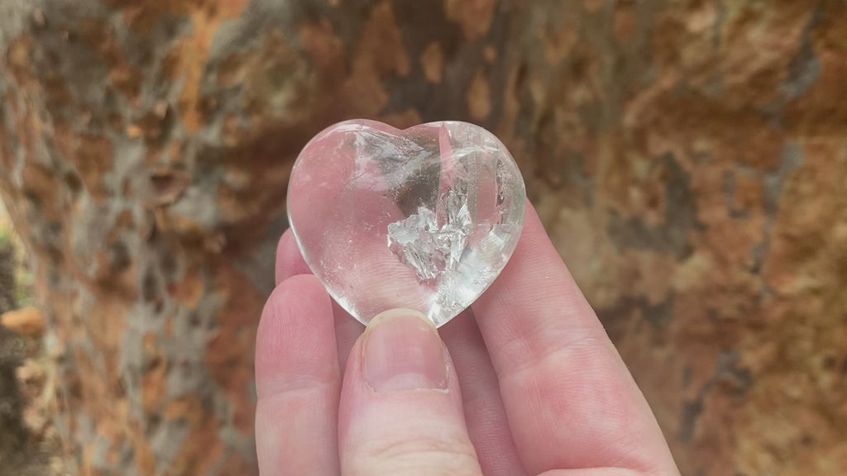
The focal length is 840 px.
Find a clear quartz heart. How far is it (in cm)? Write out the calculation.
Pixel: (404, 215)
Opposite edges: (288, 211), (522, 216)
Size in the image = sqrt((522 - 288)**2 + (216 - 211)**2) = 234 px
True size ~ 4.4 cm
Depth = focal length * true size / size in the image = 840 * 4.4 / 234 = 15.8 cm
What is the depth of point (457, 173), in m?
0.157
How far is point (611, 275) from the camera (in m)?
0.206
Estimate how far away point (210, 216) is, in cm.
18.5
